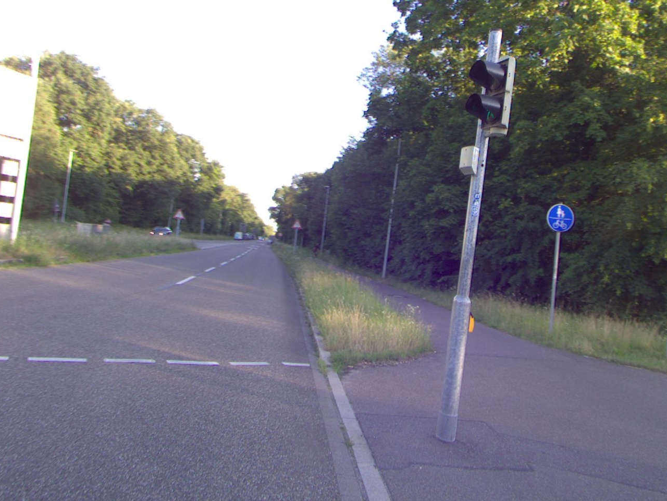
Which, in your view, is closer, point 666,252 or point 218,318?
point 218,318

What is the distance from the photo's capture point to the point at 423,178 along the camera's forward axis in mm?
21816

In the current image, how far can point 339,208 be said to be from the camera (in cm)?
4394

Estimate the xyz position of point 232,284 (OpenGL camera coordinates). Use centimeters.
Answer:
(-323, -106, -1681)

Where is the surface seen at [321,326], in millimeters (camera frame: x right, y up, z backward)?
(-198, -1301, -9187)

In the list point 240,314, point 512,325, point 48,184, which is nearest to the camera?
point 240,314

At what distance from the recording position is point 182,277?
16.6m

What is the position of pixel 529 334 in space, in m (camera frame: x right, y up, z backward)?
(4.43, -1.84, -11.47)

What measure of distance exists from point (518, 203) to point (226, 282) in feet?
37.9

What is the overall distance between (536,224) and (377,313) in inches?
410

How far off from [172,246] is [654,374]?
94.5 ft

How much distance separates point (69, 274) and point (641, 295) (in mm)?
16993

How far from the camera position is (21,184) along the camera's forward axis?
45.3 feet

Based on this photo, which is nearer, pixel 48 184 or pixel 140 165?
pixel 48 184

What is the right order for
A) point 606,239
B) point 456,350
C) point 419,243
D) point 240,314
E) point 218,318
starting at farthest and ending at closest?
1. point 419,243
2. point 606,239
3. point 240,314
4. point 218,318
5. point 456,350

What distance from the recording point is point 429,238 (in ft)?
70.8

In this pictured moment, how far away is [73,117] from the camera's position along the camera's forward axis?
6458cm

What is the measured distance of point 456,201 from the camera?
65.9 feet

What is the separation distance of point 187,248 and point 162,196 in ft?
154

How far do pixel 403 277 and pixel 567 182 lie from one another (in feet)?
34.4

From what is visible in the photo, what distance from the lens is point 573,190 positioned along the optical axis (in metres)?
18.3

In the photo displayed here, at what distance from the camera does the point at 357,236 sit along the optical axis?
37628mm
